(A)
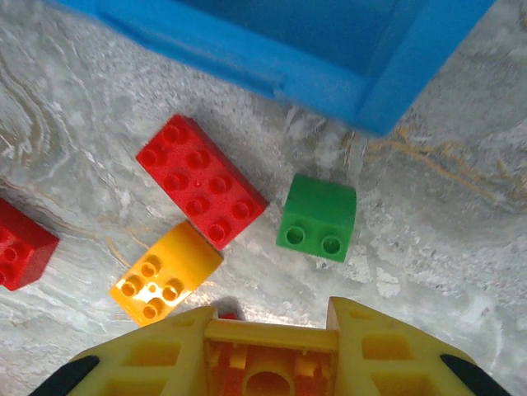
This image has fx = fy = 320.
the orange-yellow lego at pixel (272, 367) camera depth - 0.075 metres
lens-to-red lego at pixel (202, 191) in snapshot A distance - 0.158 metres
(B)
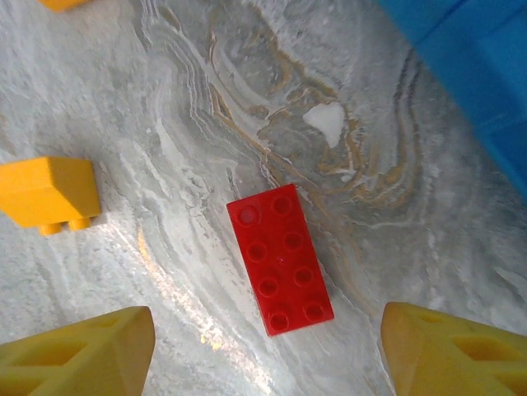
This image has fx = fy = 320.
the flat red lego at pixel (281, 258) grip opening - 0.031 metres
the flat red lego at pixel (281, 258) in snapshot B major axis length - 0.063 metres
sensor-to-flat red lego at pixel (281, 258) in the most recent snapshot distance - 0.142 metres
